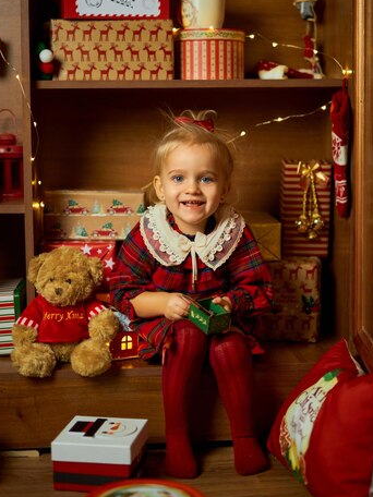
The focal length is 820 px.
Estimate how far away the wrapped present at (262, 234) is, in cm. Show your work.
Edge pixels: (255, 212), (278, 260)
Actual size ~ 14.5 cm
Apparent size = sqrt((278 - 255)**2 + (260 - 212)**2) = 53 px
Distance = focal length * actual size / apparent size = 820 * 14.5 / 53 = 224.3 cm
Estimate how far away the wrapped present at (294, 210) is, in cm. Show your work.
Edge pixels: (305, 162), (305, 257)
Actual size ~ 26.5 cm
Apparent size = 257 - 162 = 95 px
Distance = focal length * actual size / apparent size = 820 * 26.5 / 95 = 228.7 cm
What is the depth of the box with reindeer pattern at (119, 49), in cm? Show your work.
Edge pixels: (50, 46), (174, 47)
Actual size ~ 32.3 cm
Apparent size = sqrt((174 - 50)**2 + (47 - 46)**2) = 124 px
Distance = focal length * actual size / apparent size = 820 * 32.3 / 124 = 213.6 cm
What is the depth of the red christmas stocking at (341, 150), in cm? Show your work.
Edge pixels: (342, 85), (342, 217)
Actual size ~ 33.6 cm
Apparent size = 217 - 85 = 132 px
Distance = focal length * actual size / apparent size = 820 * 33.6 / 132 = 208.7 cm
